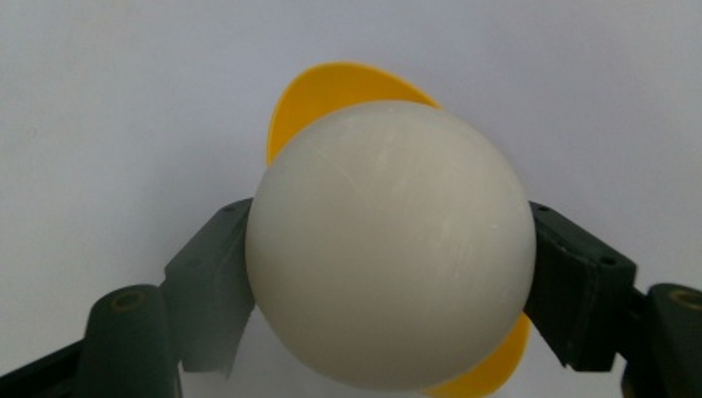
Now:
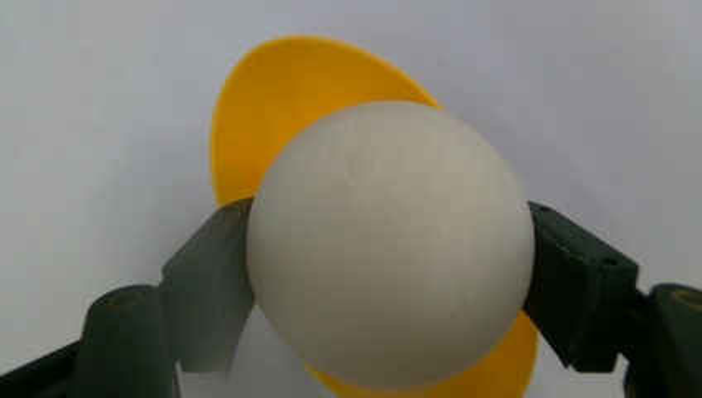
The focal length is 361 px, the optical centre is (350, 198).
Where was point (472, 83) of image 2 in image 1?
[480, 109]
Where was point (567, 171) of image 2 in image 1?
[559, 188]
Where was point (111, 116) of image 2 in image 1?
[161, 122]
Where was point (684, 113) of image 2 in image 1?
[658, 144]
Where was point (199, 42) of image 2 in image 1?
[243, 61]
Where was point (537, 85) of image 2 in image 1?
[535, 114]
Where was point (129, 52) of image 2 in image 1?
[181, 67]
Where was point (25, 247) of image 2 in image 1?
[75, 234]
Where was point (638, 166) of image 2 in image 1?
[619, 187]
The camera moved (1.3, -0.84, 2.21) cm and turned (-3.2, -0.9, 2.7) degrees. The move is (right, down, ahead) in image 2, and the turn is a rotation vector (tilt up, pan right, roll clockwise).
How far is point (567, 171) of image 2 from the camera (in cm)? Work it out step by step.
In image 1: (559, 188)
Lens distortion: small
With the camera's turn undone = (559, 188) rotated by (3.2, 0.9, -2.7) degrees = (566, 157)
Shift in y = 157 - 171 = -14 px
Pixels from centre = 157 - 198 = -41 px
Depth = (focal length * move down - pixels from centre * move ahead) / shift = (361 * (-0.84) - (-41) * 2.21) / (-14) = (-303.24 - (-90.61)) / (-14) = -212.63 / (-14) = 15.2 cm
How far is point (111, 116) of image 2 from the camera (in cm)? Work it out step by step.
In image 1: (161, 122)
Lens distortion: small
With the camera's turn undone = (161, 122) rotated by (3.2, 0.9, -2.7) degrees = (162, 110)
Shift in x = 162 - 111 = 51 px
Pixels from centre = 162 - 350 = -188 px
Depth = (focal length * move right - pixels from centre * move ahead) / shift = (361 * 1.3 - (-188) * 2.21) / 51 = (469.3 - (-415.48)) / 51 = 884.78 / 51 = 17.3 cm
